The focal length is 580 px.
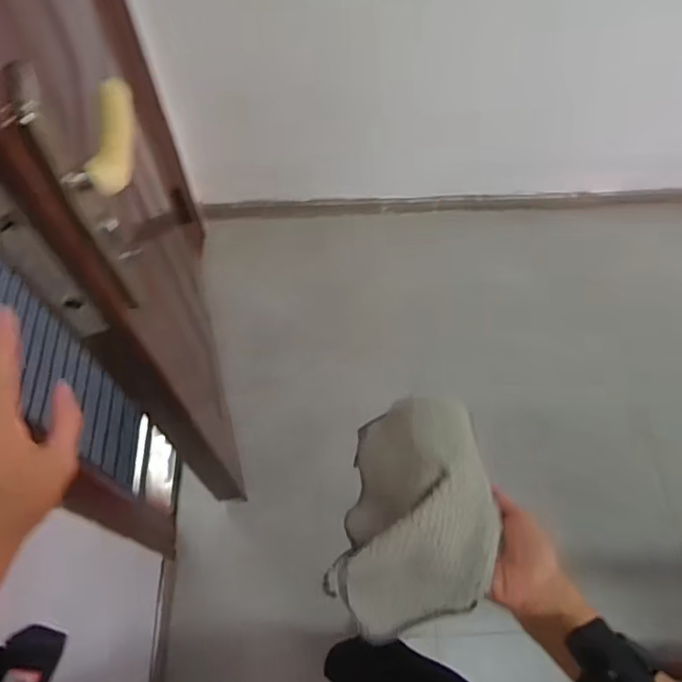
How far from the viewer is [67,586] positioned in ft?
3.824

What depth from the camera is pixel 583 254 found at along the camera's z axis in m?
1.725

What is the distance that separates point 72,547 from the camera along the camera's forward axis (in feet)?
3.896

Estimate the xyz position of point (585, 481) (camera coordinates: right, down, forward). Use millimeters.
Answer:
(620, 356, 1471)

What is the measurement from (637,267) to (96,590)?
1.683m

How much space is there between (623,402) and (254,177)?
1079mm

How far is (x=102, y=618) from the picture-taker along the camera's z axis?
1204mm

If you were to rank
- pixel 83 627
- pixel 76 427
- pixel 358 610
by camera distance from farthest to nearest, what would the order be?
pixel 83 627, pixel 358 610, pixel 76 427

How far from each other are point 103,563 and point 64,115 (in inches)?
38.21

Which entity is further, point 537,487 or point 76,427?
point 537,487

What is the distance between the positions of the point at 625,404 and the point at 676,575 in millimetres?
402

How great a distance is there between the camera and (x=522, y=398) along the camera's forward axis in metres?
1.531

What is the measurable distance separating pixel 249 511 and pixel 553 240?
1165mm

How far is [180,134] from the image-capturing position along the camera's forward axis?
1423mm

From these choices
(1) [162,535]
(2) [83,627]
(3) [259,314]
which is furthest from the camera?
(3) [259,314]

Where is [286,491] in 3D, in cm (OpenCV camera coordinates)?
(-14.5, 40.1, 155.1)

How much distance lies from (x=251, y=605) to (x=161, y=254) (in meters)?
0.923

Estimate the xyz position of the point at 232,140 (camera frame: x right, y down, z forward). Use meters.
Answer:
(-0.268, -0.495, 1.435)

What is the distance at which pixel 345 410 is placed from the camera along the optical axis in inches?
62.11

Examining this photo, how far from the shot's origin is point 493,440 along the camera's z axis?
1563 mm

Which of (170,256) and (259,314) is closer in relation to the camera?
(170,256)

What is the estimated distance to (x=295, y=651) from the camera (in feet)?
4.920

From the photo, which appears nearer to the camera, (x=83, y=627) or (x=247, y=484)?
(x=83, y=627)
